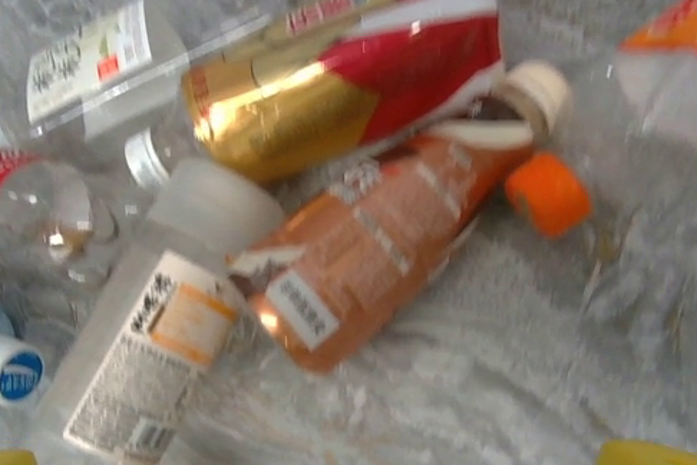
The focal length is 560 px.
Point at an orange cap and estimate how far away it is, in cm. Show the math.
Pixel: (549, 191)
Opposite edges: (524, 164), (573, 226)
Apparent span = sqrt((573 - 524)^2 + (226 - 164)^2) = 79 px
True span ≈ 3.0 cm
Distance from the camera = focal length * true span / apparent span = 560 * 3.0 / 79 = 21.3 cm
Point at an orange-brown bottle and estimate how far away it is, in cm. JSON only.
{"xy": [382, 251], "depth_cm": 20.5}
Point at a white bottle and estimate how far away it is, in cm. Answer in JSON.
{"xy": [154, 346], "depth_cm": 22.8}
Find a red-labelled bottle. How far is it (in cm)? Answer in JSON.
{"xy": [23, 201], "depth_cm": 27.4}
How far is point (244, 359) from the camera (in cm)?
26.6
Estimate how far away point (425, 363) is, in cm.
23.8
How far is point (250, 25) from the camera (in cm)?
34.8
